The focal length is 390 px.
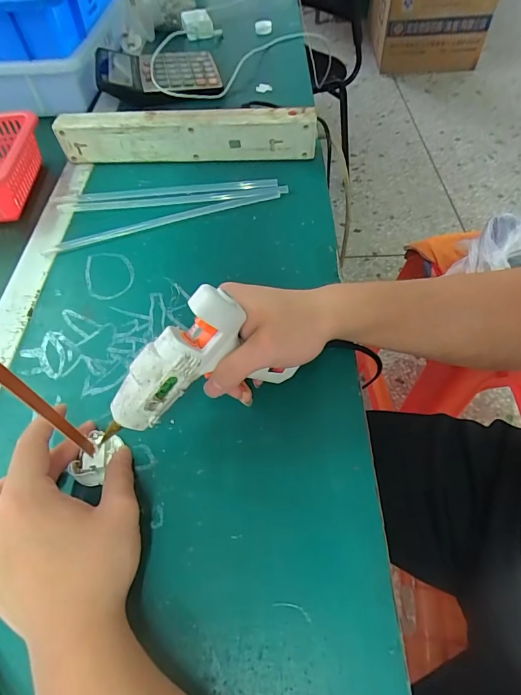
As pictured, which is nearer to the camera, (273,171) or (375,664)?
(375,664)

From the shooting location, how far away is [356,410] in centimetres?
30.8

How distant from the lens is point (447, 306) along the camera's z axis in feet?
1.01

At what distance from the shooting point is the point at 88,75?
579mm

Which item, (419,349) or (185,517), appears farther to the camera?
(419,349)

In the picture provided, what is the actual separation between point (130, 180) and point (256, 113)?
0.579 feet

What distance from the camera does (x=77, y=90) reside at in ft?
1.95

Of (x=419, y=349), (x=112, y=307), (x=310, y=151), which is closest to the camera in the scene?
(x=419, y=349)

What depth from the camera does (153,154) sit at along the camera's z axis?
0.51m

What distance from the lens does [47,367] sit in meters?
0.34

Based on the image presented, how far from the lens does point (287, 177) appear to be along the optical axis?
47.5 cm

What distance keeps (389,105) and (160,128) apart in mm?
2404

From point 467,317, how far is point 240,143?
349 millimetres

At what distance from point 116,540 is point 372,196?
1789 millimetres

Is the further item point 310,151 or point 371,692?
point 310,151

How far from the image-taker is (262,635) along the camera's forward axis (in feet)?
0.76

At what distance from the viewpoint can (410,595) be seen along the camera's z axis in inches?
19.09

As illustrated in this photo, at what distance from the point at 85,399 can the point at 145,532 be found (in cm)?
12.1

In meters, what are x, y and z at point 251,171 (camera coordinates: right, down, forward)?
(-0.011, -0.221, 0.495)

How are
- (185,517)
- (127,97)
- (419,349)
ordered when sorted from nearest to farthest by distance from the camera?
(185,517) → (419,349) → (127,97)

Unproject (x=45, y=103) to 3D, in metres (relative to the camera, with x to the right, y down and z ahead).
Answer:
(-0.340, -0.386, 0.624)

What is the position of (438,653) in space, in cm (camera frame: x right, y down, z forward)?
(19.6, 33.6, 43.3)

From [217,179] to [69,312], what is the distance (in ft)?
0.79
